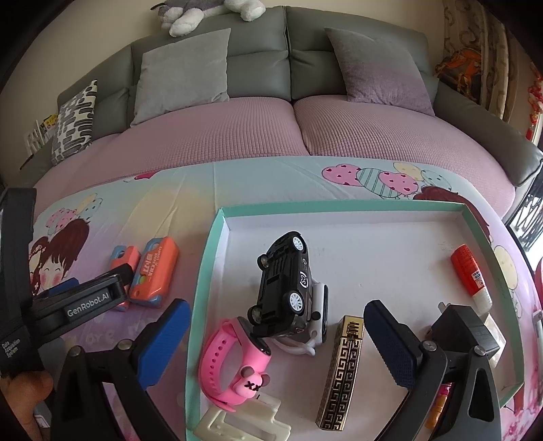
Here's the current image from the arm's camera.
Input: What's the distance from my viewpoint to pixel (304,383)?
A: 20.6 cm
B: 11.9 cm
Output: B
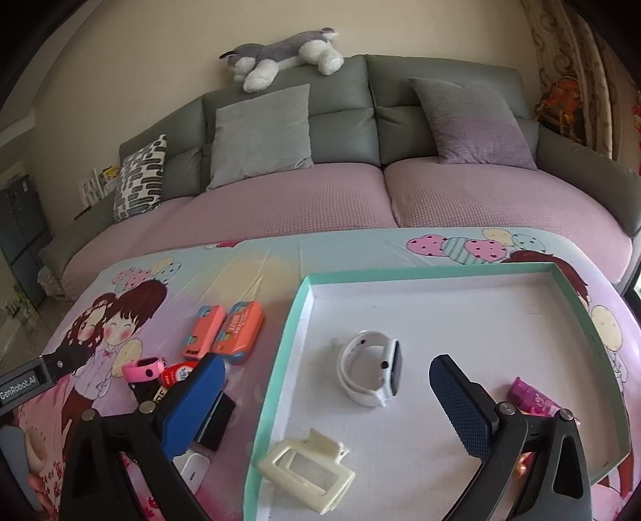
Input: What's the distance from my viewpoint to pixel (521,377)?
A: 9.1 cm
B: 14.4 cm
Output: B
